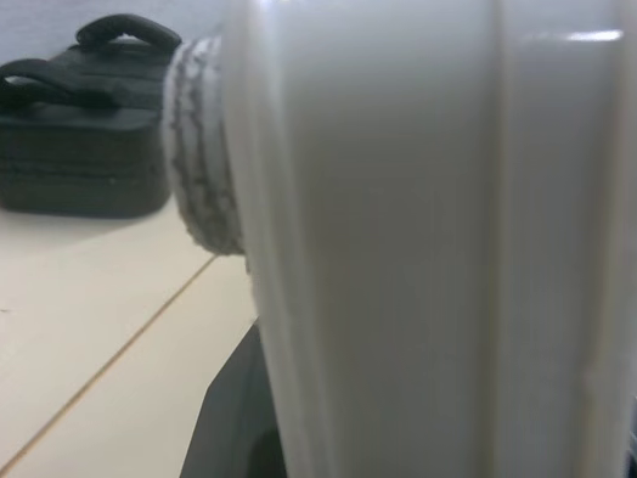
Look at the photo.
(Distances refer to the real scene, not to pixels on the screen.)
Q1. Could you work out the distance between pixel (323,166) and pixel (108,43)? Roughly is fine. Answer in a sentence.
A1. The distance from pixel (323,166) to pixel (108,43) is 76 centimeters.

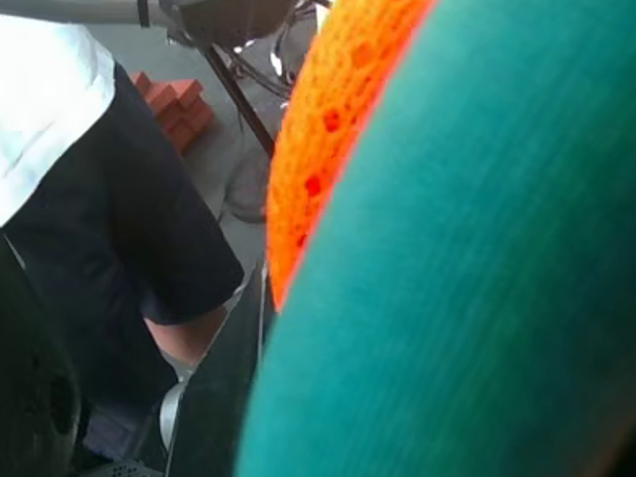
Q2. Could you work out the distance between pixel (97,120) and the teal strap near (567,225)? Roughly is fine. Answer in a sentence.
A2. The distance from pixel (97,120) to the teal strap near (567,225) is 63 centimeters.

